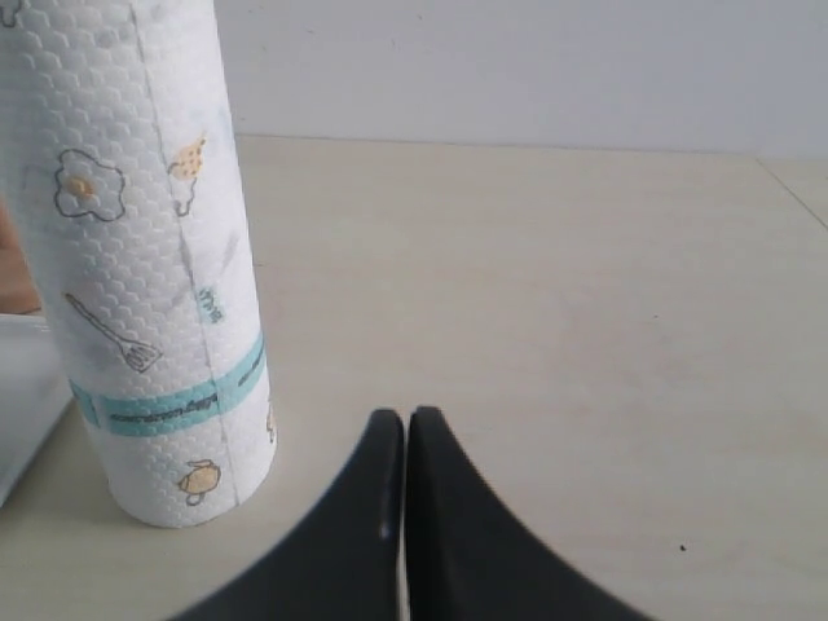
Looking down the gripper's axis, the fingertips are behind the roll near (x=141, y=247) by 10.7 centimeters.
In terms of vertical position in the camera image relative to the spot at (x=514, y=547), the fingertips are further up.
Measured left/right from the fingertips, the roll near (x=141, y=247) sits 9.0 centimeters left.
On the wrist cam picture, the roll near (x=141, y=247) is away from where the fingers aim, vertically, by 0.8 centimeters up.
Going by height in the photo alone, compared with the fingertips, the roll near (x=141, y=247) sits higher.
